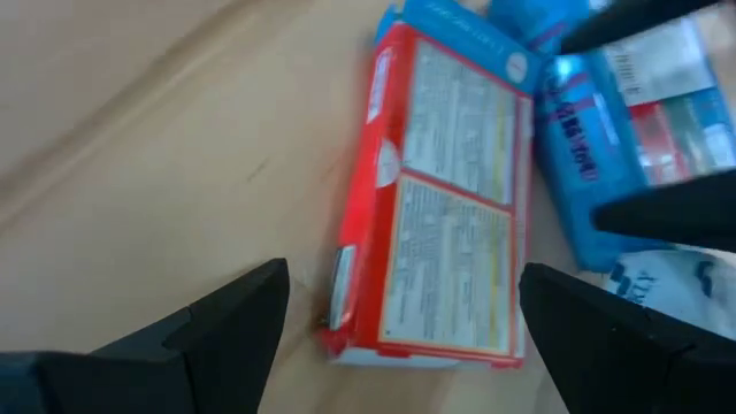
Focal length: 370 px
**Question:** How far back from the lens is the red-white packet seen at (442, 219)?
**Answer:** Roughly 5.3 in.

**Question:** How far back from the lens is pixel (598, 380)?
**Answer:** Roughly 2.9 in.

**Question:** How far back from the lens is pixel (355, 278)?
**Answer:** Roughly 4.6 in.

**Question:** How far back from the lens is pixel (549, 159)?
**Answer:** Roughly 7.4 in.

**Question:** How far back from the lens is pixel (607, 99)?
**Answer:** Roughly 6.5 in.

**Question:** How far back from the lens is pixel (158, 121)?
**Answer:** Roughly 4.6 in.

